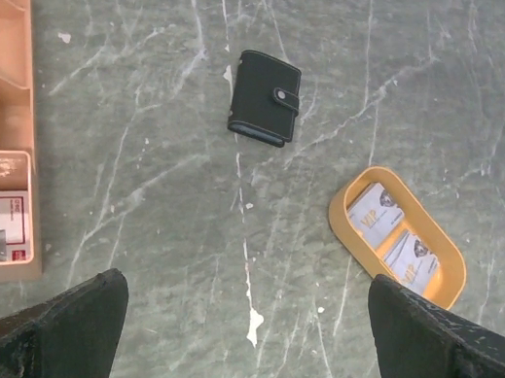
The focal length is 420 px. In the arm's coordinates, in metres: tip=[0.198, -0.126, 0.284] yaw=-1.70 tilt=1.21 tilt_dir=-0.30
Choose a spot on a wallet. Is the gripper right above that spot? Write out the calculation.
Wallet: at (267, 84)
Where the gripper would land: (133, 324)
Gap right in the picture ≈ 0.122 m
Gap up in the picture ≈ 0.281 m
Picture right, in the arm's axes = (cos(yaw), sin(yaw)) = (cos(-1.70), sin(-1.70)) = (-0.129, -0.992)
Picture up, in the arm's axes = (-sin(yaw), cos(yaw)) = (0.992, -0.129)
Move = gap right * picture right + gap up * picture up = 0.122 * (-0.129, -0.992) + 0.281 * (0.992, -0.129) = (0.263, -0.157) m
Goal = tip + move = (0.198, -0.126) + (0.263, -0.157) = (0.461, -0.283) m
Length of the move = sqrt(0.263^2 + (-0.157)^2) = 0.306 m
Lined up (within 0.02 m)? 0.306 >= 0.02, so no
